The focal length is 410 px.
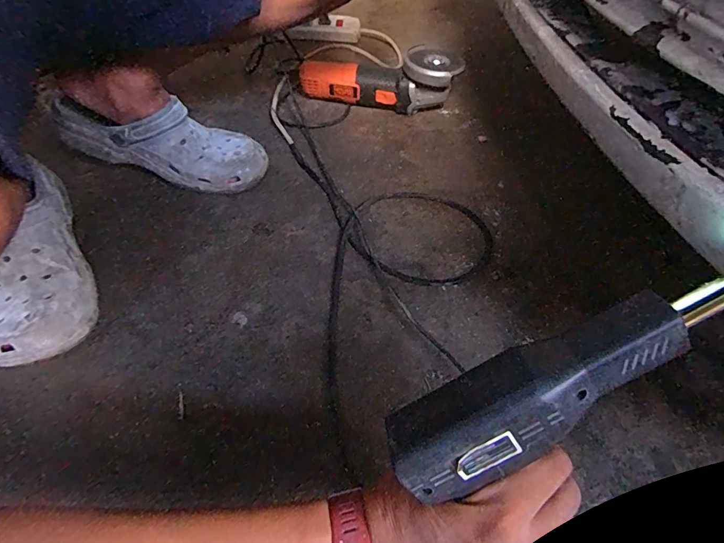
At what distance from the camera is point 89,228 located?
0.564m

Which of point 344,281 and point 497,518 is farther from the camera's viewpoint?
point 344,281

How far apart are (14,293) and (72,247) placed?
0.079m

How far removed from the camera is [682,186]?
0.787ft

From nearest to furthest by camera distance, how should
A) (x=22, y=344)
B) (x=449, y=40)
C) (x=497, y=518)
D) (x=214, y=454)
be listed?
(x=497, y=518) < (x=214, y=454) < (x=22, y=344) < (x=449, y=40)

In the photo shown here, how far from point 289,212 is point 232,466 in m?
0.342

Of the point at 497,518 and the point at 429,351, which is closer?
the point at 497,518

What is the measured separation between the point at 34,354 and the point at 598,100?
560mm

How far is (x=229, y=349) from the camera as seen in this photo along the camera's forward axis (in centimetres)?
46.9

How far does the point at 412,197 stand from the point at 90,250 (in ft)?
1.388

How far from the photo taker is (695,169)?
0.236m

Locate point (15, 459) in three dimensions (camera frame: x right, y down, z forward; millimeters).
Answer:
(-298, 163, 393)

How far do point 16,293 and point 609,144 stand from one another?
0.578 meters

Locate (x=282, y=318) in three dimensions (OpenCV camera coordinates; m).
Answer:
(-0.090, 0.054, 0.493)

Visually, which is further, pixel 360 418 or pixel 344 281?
pixel 344 281

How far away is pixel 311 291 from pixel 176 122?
0.299 m

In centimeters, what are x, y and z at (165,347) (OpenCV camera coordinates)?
(-21.0, 8.3, 47.4)

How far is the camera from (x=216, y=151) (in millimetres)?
625

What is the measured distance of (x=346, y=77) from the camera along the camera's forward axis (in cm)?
73.0

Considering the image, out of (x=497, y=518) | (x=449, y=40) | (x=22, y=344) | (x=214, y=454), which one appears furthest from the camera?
(x=449, y=40)

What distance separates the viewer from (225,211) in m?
0.612

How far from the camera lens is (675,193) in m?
0.248

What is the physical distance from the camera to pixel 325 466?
383 millimetres
